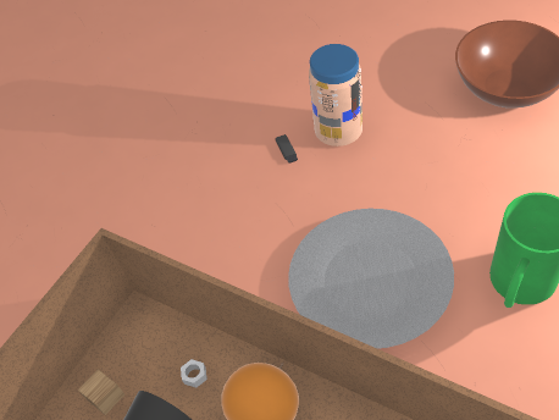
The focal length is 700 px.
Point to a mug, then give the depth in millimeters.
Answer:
(538, 232), 806 millimeters

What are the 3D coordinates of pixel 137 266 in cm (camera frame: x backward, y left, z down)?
(-79.8, 16.0, 6.5)

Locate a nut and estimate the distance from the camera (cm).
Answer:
[193,366], 78.8 cm

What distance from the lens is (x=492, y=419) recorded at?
62.4 centimetres

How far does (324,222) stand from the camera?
883 millimetres

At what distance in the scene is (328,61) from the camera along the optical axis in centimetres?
89.4

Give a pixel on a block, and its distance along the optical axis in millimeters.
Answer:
(101, 392), 757 millimeters

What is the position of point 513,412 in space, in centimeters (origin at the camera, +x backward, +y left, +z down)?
(-60.0, -21.0, 18.1)

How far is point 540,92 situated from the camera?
0.99m

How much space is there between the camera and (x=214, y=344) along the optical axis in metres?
0.81

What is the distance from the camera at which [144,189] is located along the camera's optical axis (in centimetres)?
97.1

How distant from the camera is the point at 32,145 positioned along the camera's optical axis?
41.15 inches

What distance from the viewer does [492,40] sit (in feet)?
3.39
